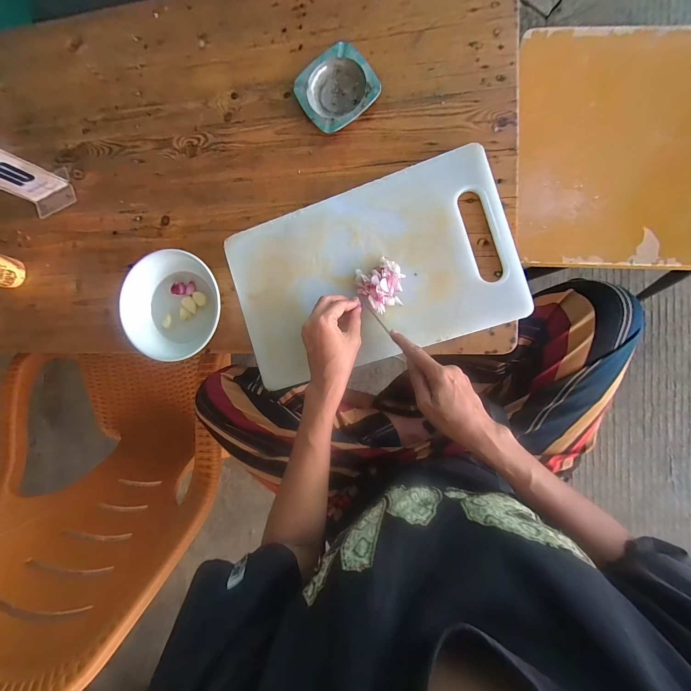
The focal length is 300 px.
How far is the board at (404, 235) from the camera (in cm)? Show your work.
Endpoints: (243, 314), (510, 228)
Actual size: about 40.5 cm
Size in pixels = sqrt((510 - 243)^2 + (314 - 228)^2) = 281 px
Depth = focal length * actual size / size in pixels = 300 * 40.5 / 281 = 43.2 cm
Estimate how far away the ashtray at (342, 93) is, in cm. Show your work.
Endpoints: (305, 113), (368, 62)
Actual size: about 11.8 cm
Size in pixels = sqrt((368 - 305)^2 + (113 - 62)^2) = 81 px
Depth = focal length * actual size / size in pixels = 300 * 11.8 / 81 = 43.7 cm
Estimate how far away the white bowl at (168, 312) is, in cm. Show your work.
Endpoints: (169, 249), (169, 362)
Actual size: about 17.4 cm
Size in pixels = 362 - 249 = 113 px
Depth = focal length * actual size / size in pixels = 300 * 17.4 / 113 = 46.2 cm
